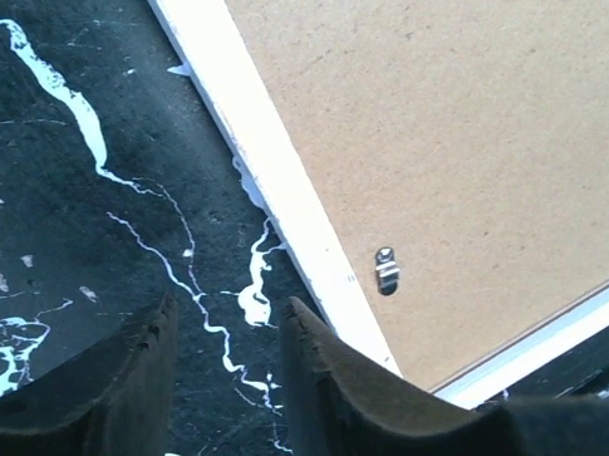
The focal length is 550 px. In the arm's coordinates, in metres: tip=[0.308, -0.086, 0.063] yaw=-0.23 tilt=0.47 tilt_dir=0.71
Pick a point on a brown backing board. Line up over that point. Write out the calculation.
Brown backing board: at (519, 78)
Spot straight below the gripper: (189, 228)
Gap right in the image: about 0.114 m
Gap up in the image: about 0.046 m
Image right, in the arm's axes = (cos(yaw), sin(yaw)) = (cos(-0.23), sin(-0.23)) = (0.974, -0.228)
Image up, in the arm's axes = (-sin(yaw), cos(yaw)) = (0.228, 0.974)
Move = gap right * image right + gap up * image up = 0.114 * (0.974, -0.228) + 0.046 * (0.228, 0.974) = (0.122, 0.019) m
Goal = tip + move = (0.308, -0.086) + (0.122, 0.019) = (0.430, -0.067) m
Distance to move = sqrt(0.122^2 + 0.019^2) = 0.123 m
Lined up before moving (within 0.02 m)? 0.123 >= 0.02, so no
